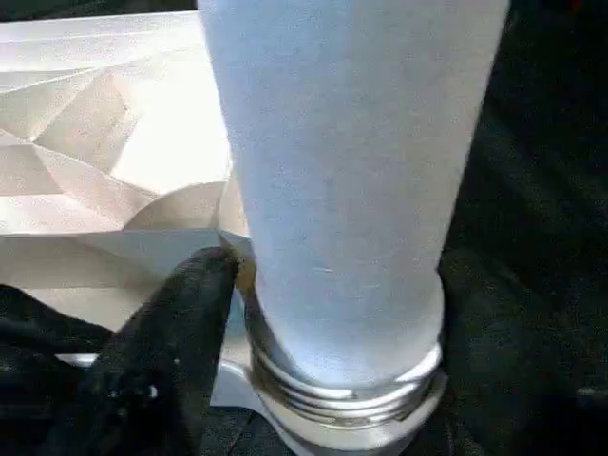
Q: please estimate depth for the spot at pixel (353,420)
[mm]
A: Roughly 88 millimeters.
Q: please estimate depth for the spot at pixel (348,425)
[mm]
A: Roughly 89 millimeters.
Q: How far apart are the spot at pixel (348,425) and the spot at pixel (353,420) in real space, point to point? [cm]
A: Best guess: 0.2 centimeters.
